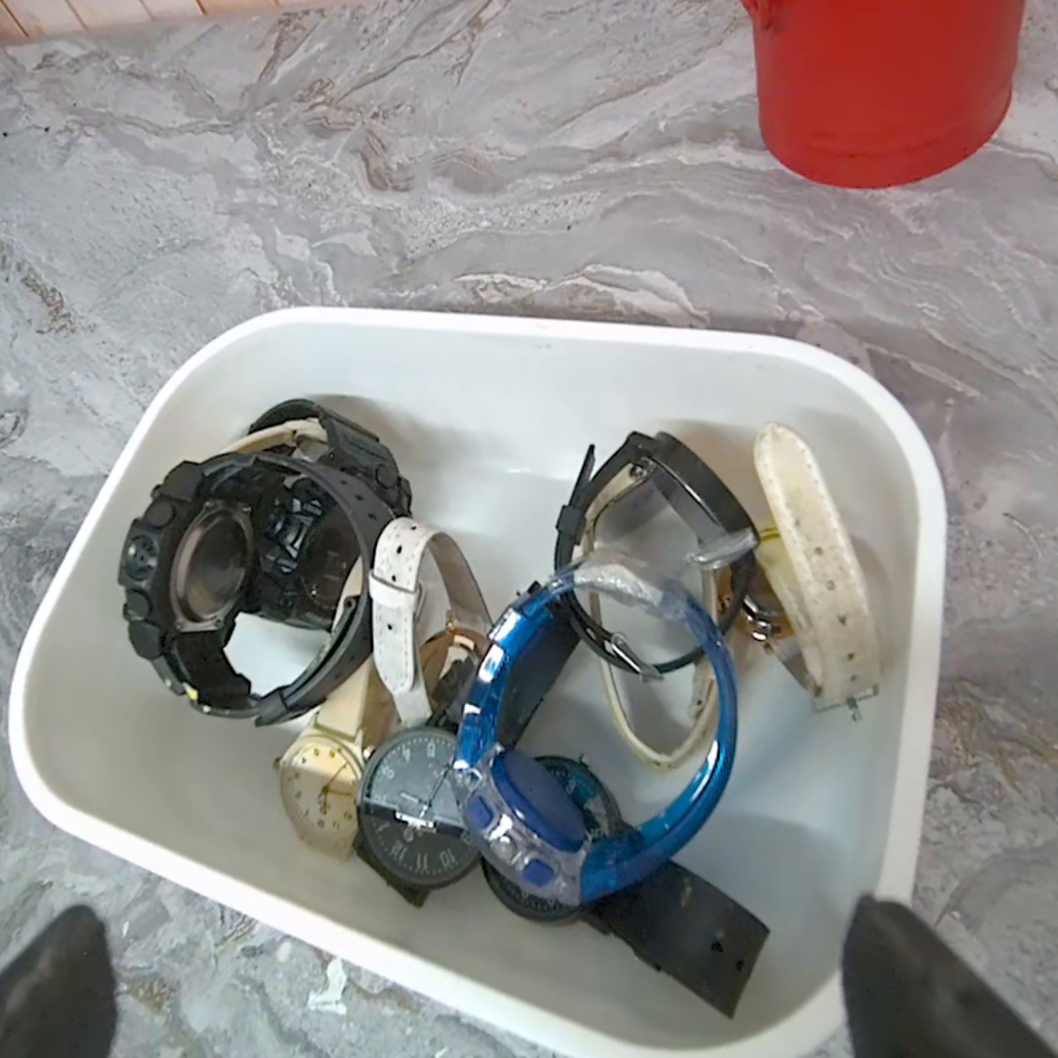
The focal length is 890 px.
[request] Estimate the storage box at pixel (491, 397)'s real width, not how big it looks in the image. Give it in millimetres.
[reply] Maybe 168 mm.
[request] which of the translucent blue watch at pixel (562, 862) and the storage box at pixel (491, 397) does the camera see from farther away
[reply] I'd go with the storage box.
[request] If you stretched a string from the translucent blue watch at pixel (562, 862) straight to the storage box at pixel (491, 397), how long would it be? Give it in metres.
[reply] Looks like 0.138 m.
